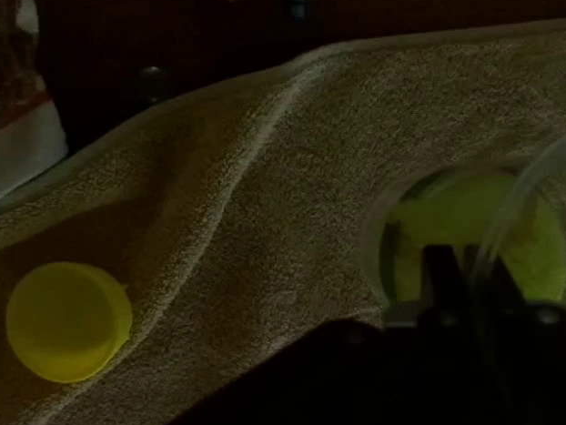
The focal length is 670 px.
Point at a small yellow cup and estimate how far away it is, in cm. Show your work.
Position in the image: (69, 308)
Edge pixels: (27, 366), (104, 272)
Span in pixels = sqrt((104 - 27)^2 + (366 - 272)^2) = 122 px
Physical span: about 5.9 cm
Depth = focal length * physical span / span in pixels = 670 * 5.9 / 122 = 32.4 cm
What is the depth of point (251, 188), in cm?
37.9
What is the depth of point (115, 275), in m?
0.359
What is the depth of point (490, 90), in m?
0.411
